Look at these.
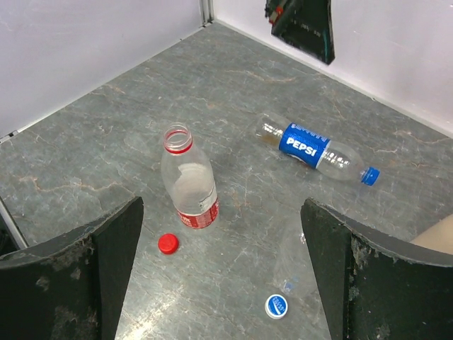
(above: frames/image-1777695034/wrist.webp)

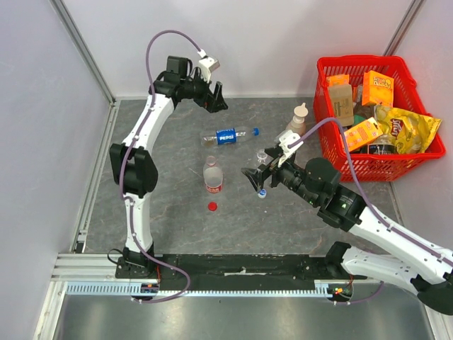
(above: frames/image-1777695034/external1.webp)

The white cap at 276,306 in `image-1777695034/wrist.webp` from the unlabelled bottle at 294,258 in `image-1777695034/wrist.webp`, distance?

8.0 cm.

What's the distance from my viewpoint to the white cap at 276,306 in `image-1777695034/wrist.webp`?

37.9 cm.

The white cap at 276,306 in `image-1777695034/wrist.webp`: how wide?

3.1 cm.

